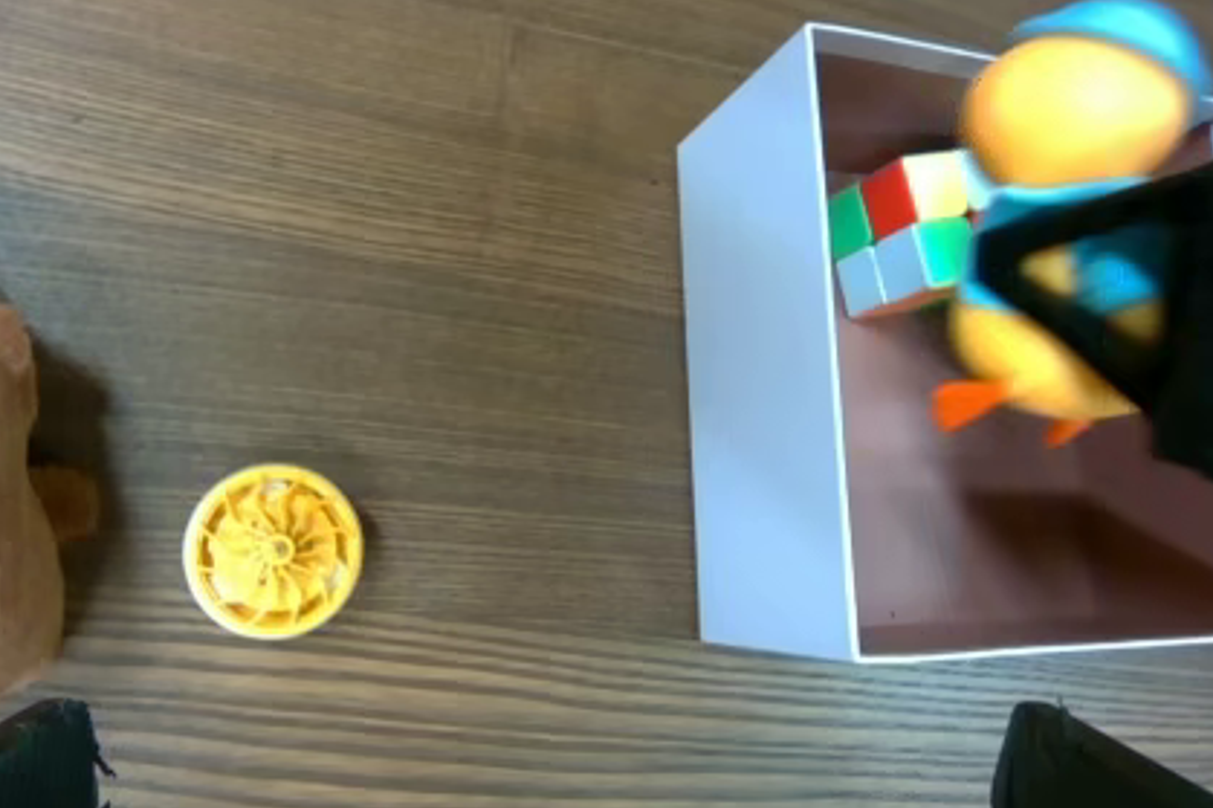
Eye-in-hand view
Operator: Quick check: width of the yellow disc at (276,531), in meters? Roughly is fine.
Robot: around 0.05 m
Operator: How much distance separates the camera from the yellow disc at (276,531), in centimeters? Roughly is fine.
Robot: around 27 cm
